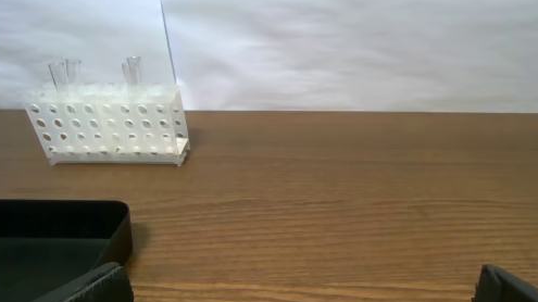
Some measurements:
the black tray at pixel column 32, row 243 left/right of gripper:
left
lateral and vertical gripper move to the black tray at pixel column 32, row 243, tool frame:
left: 26.7 cm; down: 14.7 cm
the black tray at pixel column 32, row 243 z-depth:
34.4 cm
